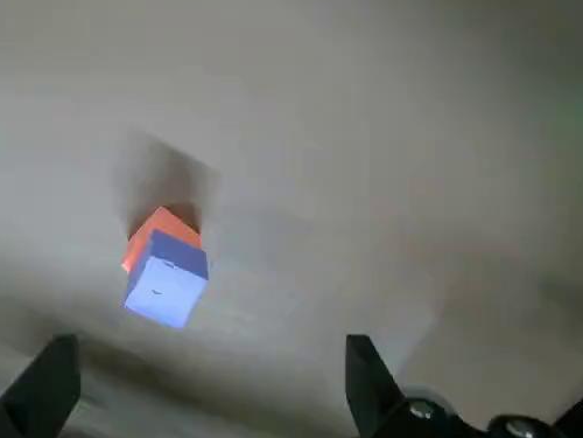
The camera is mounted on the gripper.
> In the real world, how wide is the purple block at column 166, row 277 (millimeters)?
66 mm
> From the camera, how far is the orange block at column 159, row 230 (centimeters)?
45.8 cm
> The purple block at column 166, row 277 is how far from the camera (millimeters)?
409 mm
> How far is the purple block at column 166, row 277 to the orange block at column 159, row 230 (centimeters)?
6.3 cm
